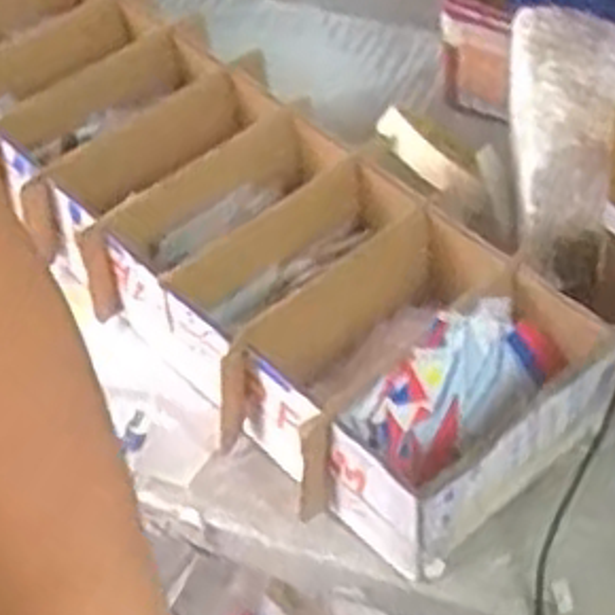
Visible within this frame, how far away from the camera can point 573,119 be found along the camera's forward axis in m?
0.705

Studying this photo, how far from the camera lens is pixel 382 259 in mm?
755

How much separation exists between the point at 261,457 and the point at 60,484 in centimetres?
31.4

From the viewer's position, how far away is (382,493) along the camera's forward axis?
609 mm

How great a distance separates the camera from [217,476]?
2.238 feet

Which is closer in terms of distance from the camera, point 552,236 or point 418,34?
point 552,236

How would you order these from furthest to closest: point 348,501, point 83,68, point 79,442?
point 83,68 > point 348,501 > point 79,442

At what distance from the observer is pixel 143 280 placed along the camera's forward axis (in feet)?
2.351

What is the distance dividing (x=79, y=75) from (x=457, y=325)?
1.398 ft

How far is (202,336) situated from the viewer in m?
0.691

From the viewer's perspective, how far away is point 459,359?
658 mm

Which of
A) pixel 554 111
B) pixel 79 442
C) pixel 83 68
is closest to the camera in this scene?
pixel 79 442

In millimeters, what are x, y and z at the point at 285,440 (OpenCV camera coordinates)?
(-12, 75, 678)

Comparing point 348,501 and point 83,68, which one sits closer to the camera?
point 348,501

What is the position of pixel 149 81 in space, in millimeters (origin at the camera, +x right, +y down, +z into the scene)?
(-114, -165, 901)

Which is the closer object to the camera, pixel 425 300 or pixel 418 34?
pixel 425 300

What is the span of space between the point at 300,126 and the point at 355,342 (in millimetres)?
148

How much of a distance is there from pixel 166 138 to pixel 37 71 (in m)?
0.157

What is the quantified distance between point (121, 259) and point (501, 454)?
10.27 inches

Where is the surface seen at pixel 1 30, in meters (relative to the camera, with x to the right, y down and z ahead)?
(-0.242, -0.220, 0.993)

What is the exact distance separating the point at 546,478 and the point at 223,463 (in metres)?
0.183

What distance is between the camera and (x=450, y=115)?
3.015 ft

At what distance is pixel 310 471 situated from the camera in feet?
2.090
